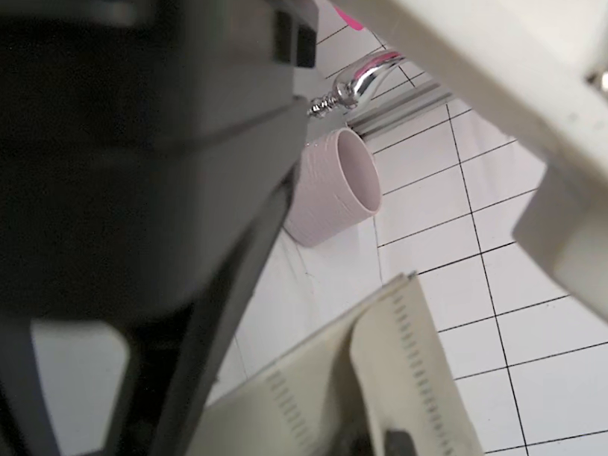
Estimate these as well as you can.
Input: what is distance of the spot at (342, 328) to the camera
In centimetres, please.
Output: 11.3
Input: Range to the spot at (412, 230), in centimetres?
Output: 70.7
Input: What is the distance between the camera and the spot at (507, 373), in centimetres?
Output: 56.9
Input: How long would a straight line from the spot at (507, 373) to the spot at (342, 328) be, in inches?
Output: 20.8
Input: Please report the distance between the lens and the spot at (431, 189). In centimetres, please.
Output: 71.0
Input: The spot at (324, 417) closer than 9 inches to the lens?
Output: yes
